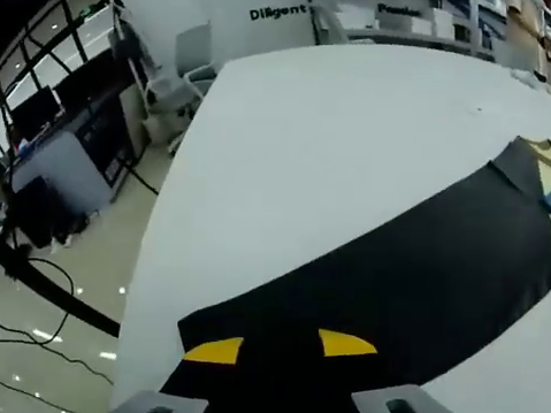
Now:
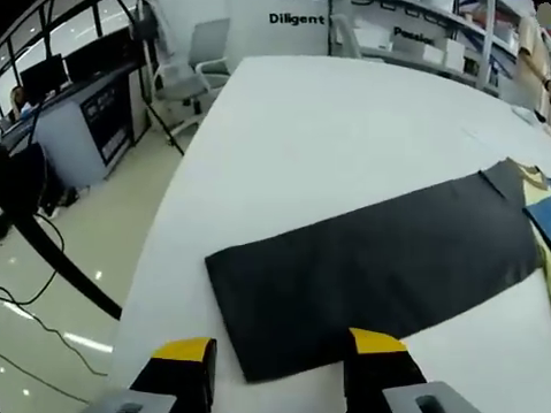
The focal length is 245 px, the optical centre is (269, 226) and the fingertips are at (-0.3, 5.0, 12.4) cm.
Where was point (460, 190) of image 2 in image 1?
[471, 192]
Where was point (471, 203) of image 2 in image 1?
[484, 207]
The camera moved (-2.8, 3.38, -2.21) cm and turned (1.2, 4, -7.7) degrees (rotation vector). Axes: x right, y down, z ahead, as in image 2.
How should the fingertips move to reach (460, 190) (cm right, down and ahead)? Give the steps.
Same point in image 1: (471, 192)
Lens distortion: too large to triangulate
Estimated depth: about 19.7 cm
Right of the camera: about 20.2 cm
Down from the camera: about -3.8 cm
From the fingertips = (right, down, depth) - fingertips = (20.2, -3.8, 19.7) - (-0.3, 5.0, 12.4) = (20.5, -8.8, 7.3) cm
Between the fingers? no
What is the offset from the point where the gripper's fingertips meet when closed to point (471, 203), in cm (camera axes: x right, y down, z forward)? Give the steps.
Same point in image 1: (484, 207)
Lens distortion: too large to triangulate
Estimated depth: about 18.3 cm
Right of the camera: about 20.4 cm
Down from the camera: about -2.4 cm
From the fingertips = (right, down, depth) - fingertips = (20.4, -2.4, 18.3) - (-0.3, 5.0, 12.4) = (20.7, -7.4, 5.9) cm
Between the fingers? no
